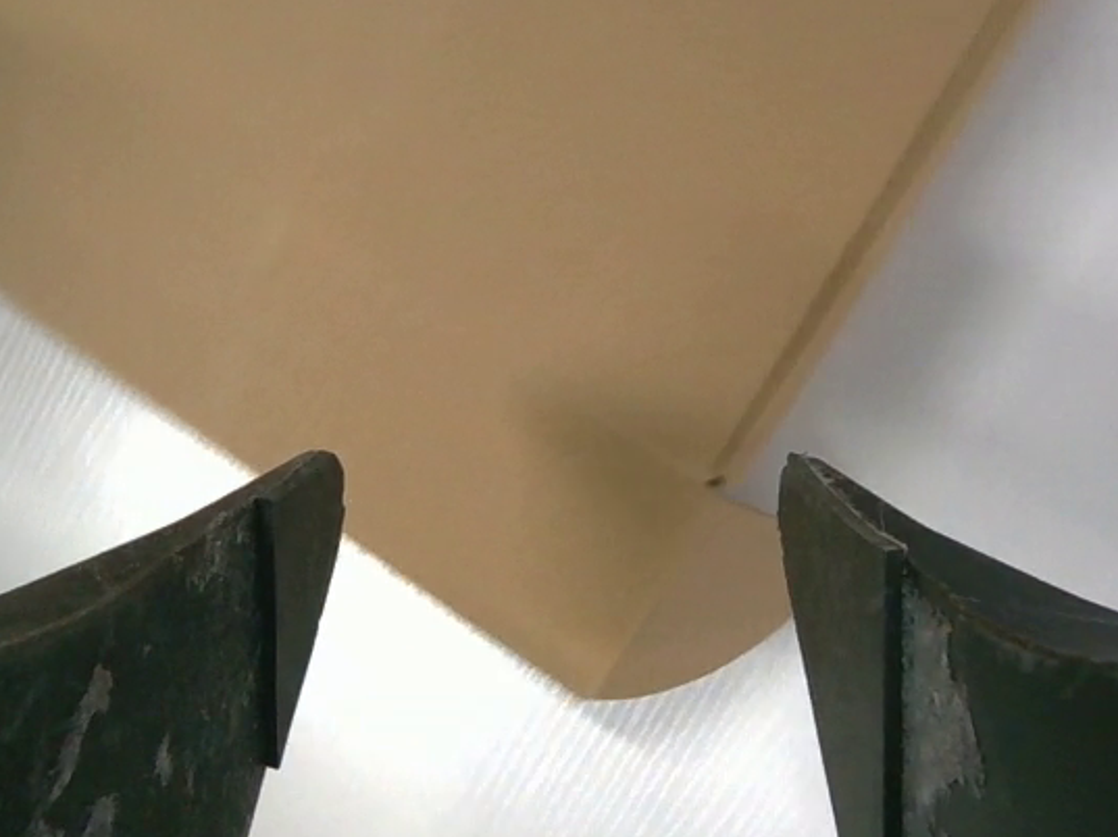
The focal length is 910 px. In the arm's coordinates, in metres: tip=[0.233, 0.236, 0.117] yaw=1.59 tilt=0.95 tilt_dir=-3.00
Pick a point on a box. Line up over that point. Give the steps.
Box: at (432, 153)
Going straight down, the gripper lands at: (606, 462)
Gap right in the picture ≈ -0.040 m
Gap up in the picture ≈ 0.070 m
Picture right, in the arm's axes = (cos(yaw), sin(yaw)) = (cos(1.59), sin(1.59)) = (-0.019, 1.000)
Picture up, in the arm's axes = (-sin(yaw), cos(yaw)) = (-1.000, -0.019)
Move = gap right * picture right + gap up * picture up = -0.040 * (-0.019, 1.000) + 0.070 * (-1.000, -0.019) = (-0.069, -0.041) m
Target = tip + move = (0.233, 0.236) + (-0.069, -0.041) = (0.164, 0.195) m
Length of the move = sqrt((-0.069)^2 + (-0.041)^2) = 0.080 m
Lined up before the move (within 0.02 m)? 0.080 >= 0.02, so no
